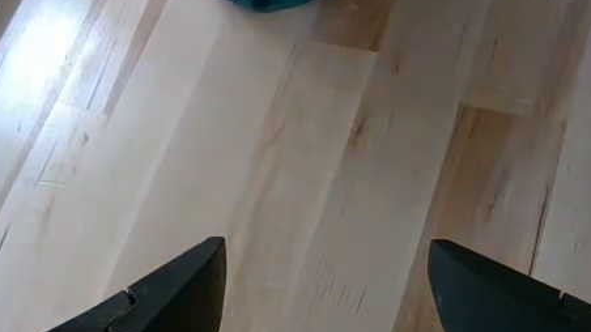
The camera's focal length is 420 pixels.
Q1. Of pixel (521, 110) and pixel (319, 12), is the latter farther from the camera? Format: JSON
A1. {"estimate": true}

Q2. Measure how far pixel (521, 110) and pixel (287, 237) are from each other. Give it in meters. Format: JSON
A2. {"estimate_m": 0.118}

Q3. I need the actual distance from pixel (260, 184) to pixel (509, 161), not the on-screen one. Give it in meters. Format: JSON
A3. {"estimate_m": 0.111}

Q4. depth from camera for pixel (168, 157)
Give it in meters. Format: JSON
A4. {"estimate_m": 0.221}

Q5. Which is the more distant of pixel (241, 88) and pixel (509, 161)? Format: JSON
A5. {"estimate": "pixel (241, 88)"}

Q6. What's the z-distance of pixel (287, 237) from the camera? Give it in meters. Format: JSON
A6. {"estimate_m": 0.192}

